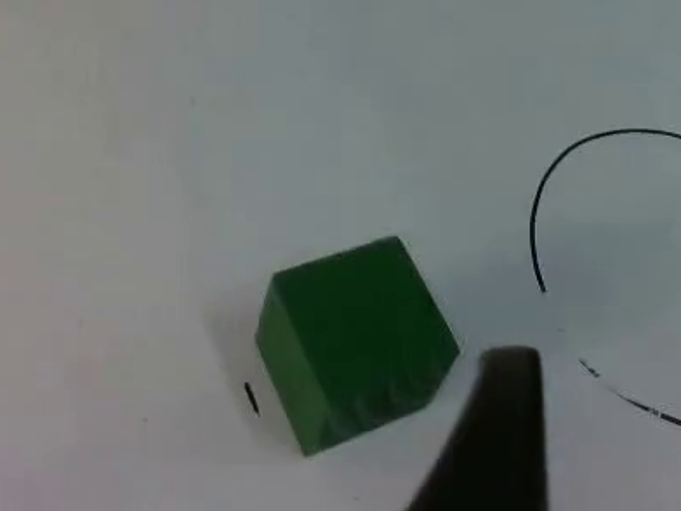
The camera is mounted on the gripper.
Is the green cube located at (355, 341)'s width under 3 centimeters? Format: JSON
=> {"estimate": false}
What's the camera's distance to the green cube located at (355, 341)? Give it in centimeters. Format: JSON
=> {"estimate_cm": 35.1}
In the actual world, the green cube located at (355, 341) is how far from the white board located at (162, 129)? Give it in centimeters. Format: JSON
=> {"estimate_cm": 14.8}
